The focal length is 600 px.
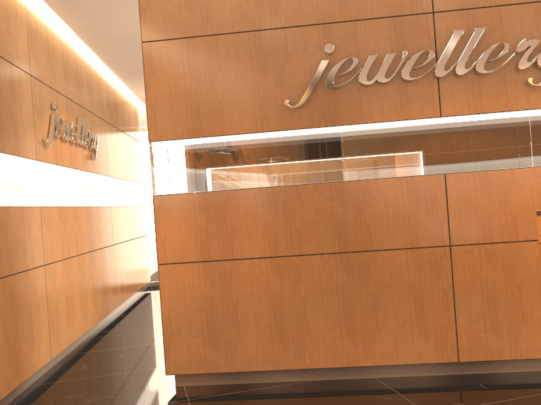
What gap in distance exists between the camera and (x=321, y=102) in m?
4.36

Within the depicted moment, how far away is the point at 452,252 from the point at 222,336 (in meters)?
1.78

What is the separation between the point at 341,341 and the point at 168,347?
1.29 m

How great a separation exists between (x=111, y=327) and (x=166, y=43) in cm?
398

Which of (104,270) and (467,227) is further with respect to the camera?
(104,270)

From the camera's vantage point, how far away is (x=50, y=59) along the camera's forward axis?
594cm

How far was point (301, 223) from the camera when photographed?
4.39 m

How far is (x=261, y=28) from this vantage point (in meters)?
4.42

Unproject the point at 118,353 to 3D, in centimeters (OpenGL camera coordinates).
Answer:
(-146, -145, -587)

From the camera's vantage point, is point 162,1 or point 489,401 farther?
point 162,1

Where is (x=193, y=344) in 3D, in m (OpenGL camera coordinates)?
(-0.57, -1.06, -4.51)

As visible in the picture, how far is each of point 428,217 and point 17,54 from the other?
3.57 m

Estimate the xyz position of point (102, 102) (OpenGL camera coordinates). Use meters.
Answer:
(-2.22, 1.33, -8.10)

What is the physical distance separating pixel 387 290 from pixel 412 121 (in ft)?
4.03

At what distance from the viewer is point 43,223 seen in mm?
5394

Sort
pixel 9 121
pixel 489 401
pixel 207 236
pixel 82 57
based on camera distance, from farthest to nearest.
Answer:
pixel 82 57, pixel 9 121, pixel 207 236, pixel 489 401

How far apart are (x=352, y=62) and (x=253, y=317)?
199 centimetres

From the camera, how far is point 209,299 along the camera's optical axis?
177 inches

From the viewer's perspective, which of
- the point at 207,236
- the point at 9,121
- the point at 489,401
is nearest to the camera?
the point at 489,401

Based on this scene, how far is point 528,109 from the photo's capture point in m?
4.16

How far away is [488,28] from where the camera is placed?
4.19 metres

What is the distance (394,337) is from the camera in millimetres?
4299

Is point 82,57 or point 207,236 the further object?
point 82,57
